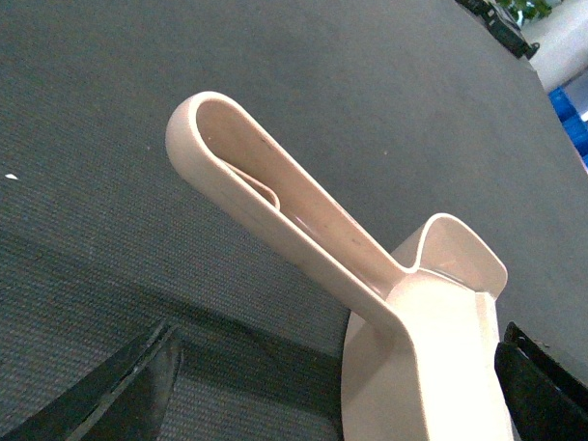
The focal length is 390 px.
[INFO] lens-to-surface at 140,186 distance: 20.6 centimetres.
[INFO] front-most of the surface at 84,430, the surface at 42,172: The surface at 84,430.
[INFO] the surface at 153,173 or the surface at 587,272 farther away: The surface at 587,272.
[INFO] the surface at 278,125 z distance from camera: 30.3 centimetres.
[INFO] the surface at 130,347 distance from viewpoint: 8.8 centimetres.
